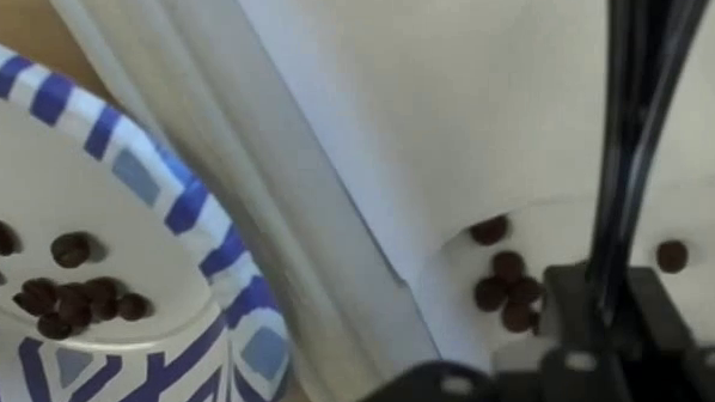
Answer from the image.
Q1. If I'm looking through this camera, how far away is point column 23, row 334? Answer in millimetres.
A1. 268mm

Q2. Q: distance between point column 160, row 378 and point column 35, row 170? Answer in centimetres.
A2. 6.7cm

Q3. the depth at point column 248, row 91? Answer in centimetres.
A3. 17.2cm

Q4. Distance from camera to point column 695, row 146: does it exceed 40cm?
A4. no

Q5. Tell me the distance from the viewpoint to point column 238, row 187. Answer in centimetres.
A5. 17.9cm

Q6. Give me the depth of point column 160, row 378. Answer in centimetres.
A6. 25.3cm

